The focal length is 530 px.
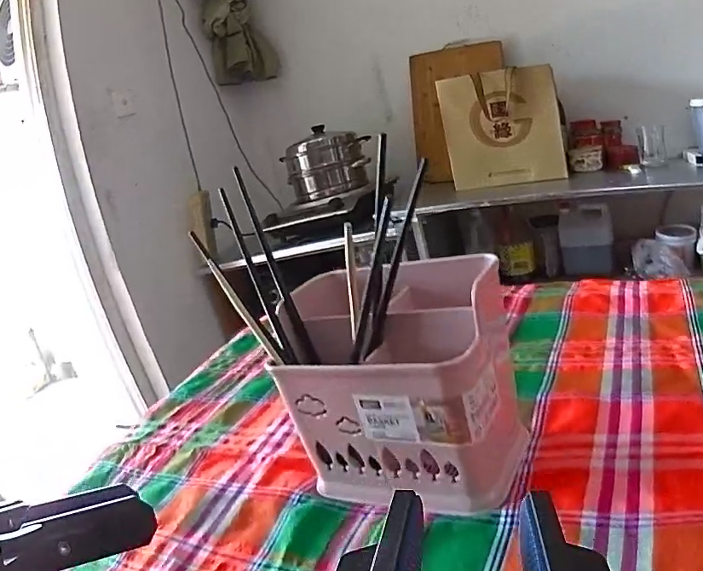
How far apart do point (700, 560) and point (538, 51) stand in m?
1.56

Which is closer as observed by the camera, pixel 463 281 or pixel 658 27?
pixel 463 281

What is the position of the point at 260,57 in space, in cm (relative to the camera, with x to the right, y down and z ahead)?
(-36.8, -84.3, 180.1)

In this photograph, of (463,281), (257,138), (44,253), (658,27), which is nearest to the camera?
(463,281)

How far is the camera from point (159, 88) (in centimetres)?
152.6

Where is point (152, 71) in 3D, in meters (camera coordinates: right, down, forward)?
(-0.659, -0.692, 1.496)

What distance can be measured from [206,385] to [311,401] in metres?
0.34

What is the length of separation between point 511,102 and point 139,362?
129.5 cm

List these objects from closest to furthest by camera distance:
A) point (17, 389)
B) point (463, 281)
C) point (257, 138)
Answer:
point (463, 281) < point (257, 138) < point (17, 389)

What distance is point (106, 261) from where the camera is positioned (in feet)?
4.69

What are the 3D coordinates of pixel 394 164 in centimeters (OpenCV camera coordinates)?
(13.3, -41.6, 176.4)

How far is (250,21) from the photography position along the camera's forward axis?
1802 mm

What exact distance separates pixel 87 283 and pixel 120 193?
0.893 feet

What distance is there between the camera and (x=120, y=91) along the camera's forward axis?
1.41 m

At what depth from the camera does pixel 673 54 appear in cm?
124.1

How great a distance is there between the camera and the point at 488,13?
1.47m

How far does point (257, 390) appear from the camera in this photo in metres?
0.58

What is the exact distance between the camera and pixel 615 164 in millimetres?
1326

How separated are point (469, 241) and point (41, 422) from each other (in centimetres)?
286.6

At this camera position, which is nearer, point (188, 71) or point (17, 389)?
point (188, 71)

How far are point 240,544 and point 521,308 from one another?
0.40 metres

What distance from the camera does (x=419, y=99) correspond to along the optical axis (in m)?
1.62

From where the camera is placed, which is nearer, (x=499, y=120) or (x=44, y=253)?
(x=499, y=120)
